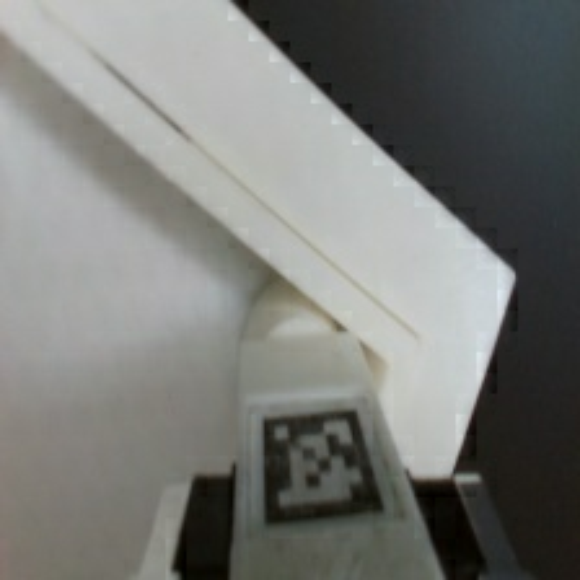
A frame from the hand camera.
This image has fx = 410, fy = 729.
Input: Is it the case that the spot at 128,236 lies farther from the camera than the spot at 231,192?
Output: Yes.
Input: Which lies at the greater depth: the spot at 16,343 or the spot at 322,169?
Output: The spot at 16,343.
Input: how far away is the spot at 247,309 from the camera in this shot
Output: 0.132 m.
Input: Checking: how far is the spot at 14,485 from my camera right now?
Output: 0.135 m.
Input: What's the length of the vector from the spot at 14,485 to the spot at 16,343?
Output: 0.028 m.
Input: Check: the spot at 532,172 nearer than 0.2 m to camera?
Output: Yes.
